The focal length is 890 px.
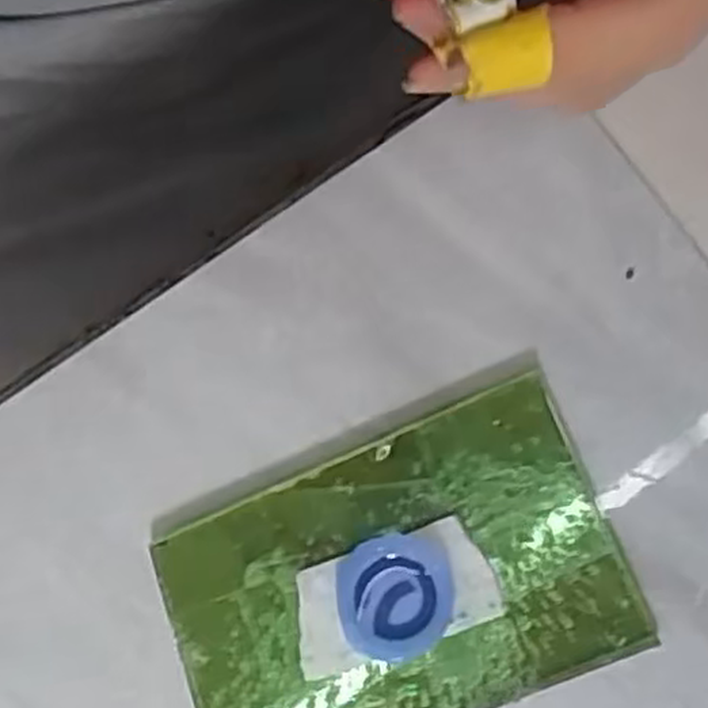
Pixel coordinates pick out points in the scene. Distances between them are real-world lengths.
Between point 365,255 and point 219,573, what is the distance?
8.4 centimetres

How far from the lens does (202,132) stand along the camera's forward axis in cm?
38.3

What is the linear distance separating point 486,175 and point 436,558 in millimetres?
96

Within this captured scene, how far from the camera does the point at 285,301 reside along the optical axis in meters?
0.225

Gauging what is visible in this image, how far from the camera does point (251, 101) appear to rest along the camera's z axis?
0.387 meters

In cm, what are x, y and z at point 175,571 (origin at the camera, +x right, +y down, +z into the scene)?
(-4.2, 5.1, 21.6)

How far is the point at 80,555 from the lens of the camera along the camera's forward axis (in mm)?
221

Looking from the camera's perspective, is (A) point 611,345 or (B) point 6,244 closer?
(A) point 611,345

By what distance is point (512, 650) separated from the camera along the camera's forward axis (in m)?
0.210

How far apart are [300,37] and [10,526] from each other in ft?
0.819

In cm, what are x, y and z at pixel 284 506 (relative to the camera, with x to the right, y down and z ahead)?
(-1.7, 3.7, 21.8)

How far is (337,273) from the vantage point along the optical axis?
0.736 ft

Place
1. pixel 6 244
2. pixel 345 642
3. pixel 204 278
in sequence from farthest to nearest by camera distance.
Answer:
pixel 6 244 → pixel 204 278 → pixel 345 642

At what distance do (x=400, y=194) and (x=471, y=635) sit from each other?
10.8 centimetres

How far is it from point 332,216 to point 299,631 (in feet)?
0.330

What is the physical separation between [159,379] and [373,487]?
6.0 centimetres

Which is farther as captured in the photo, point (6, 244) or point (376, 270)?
point (6, 244)

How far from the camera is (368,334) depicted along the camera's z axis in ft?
0.729

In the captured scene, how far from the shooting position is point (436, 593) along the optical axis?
0.678ft

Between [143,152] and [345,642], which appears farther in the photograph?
[143,152]

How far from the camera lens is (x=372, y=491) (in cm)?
21.7

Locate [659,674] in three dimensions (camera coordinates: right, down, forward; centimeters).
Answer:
(7.2, 7.5, 21.0)

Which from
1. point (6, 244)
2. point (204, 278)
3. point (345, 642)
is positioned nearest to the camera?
point (345, 642)
